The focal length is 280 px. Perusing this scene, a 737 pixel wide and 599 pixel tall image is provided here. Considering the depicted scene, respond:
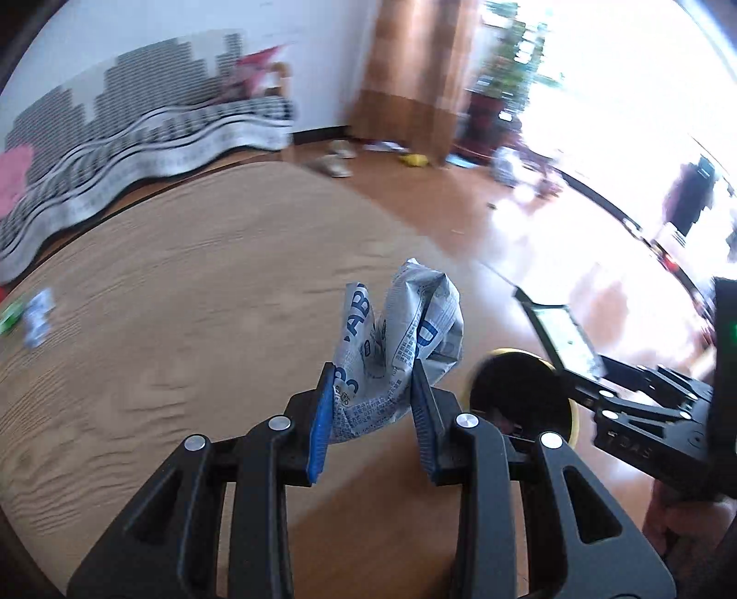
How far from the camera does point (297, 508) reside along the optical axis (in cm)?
14.1

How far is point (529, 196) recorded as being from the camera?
1.749m

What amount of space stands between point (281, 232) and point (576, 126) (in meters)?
3.247

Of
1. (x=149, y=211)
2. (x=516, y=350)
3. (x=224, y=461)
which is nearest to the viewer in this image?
(x=224, y=461)

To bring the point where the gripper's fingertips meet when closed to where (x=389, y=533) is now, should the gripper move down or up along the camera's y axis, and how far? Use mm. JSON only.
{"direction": "down", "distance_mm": 116}

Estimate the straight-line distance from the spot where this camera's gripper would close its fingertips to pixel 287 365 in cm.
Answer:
10.6

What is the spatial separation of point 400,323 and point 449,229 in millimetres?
1198

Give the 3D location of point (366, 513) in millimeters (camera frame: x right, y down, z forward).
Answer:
(-2, 138, 144)

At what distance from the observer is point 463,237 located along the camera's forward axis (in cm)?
119.3

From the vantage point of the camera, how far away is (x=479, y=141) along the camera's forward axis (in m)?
1.962

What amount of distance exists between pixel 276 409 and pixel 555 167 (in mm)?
2492

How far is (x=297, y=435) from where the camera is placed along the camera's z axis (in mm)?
74

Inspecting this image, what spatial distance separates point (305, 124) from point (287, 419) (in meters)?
2.209

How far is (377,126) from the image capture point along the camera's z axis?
1885mm

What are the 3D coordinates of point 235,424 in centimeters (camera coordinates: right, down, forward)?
(-9.6, 9.1, 17.4)

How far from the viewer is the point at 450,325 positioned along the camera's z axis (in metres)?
0.133

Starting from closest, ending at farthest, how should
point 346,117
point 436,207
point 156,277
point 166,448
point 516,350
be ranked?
point 166,448, point 156,277, point 516,350, point 436,207, point 346,117

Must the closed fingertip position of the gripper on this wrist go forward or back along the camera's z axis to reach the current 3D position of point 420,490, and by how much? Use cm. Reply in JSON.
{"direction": "forward", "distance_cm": 2.7}

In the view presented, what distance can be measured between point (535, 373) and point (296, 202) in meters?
0.535

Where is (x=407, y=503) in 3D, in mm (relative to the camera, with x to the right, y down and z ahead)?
(26, 136, 151)

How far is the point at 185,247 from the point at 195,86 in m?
1.352

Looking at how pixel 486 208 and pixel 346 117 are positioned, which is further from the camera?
pixel 346 117

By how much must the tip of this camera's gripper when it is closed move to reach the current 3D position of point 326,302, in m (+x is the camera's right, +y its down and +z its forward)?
(-0.040, -0.031, 0.133)

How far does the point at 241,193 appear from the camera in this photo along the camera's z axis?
0.393 m

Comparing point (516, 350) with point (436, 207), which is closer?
point (516, 350)

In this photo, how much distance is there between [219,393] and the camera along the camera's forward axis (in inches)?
7.37
